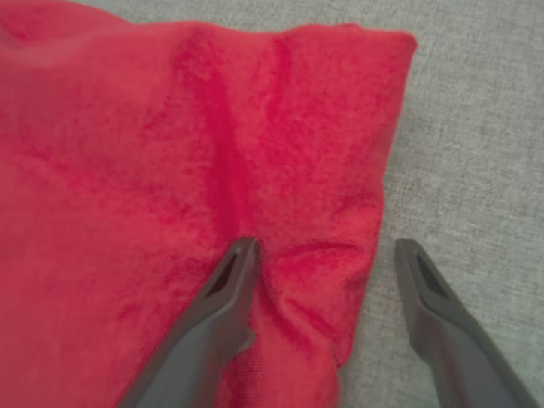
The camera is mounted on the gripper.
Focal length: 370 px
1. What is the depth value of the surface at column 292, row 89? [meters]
0.103m.
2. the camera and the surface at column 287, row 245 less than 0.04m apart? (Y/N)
N.
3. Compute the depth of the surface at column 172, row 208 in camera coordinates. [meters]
0.109m.
